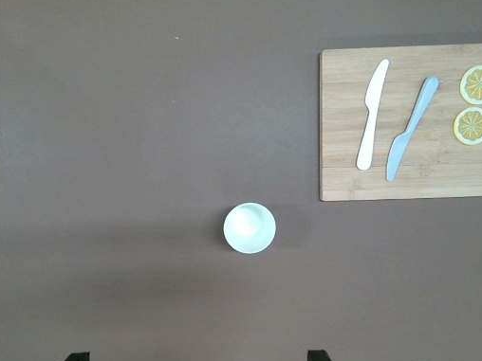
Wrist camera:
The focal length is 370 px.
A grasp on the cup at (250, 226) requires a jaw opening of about 7.7 centimeters.
